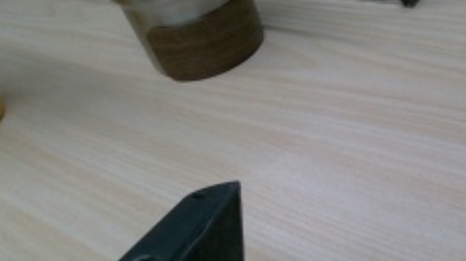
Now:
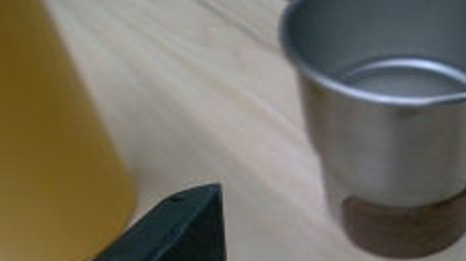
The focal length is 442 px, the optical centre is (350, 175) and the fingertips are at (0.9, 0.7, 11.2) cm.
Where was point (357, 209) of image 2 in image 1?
[158, 36]
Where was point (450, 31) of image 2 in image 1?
out of view
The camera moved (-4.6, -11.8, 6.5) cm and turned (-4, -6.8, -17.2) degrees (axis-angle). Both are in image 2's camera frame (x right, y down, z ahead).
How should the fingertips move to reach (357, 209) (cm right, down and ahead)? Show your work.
In image 1: (158, 36)
Lens distortion: small
Without the rotation = (158, 36) rotated by (4, 6.8, 17.2) degrees = (265, -35)
Shift in y = -35 - 209 = -244 px
Pixels from centre = -35 - 175 = -210 px
Depth = (focal length × move down - pixels from centre × move ahead) / shift = (442 × (-11.8) - (-210) × 6.5) / (-244) = (-5215.6 - (-1365)) / (-244) = -3850.6 / (-244) = 15.8 cm
Right of the camera = (x - centre x) × depth / focal length = (357 - 350) × 15.8 / 442 = 0.3 cm
Down from the camera = (y - centre y) × depth / focal length = (209 - 175) × 15.8 / 442 = 1.2 cm
Offset = (right, down, depth) - fingertips = (0.3, 1.2, 15.8) - (0.9, 0.7, 11.2) = (-0.6, 0.5, 4.6) cm
Between the fingers? no
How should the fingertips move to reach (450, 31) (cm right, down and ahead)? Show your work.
In image 1: out of view, so can't triangulate
Depth by eye ≈ 16.4 cm
Right of the camera = (x - centre x) × depth / focal length = (450 - 350) × 16.4 / 442 = 3.7 cm
Down from the camera = (y - centre y) × depth / focal length = (31 - 175) × 16.4 / 442 = -5.3 cm
Offset = (right, down, depth) - fingertips = (3.7, -5.3, 16.4) - (0.9, 0.7, 11.2) = (2.8, -6.0, 5.2) cm
Between the fingers? no
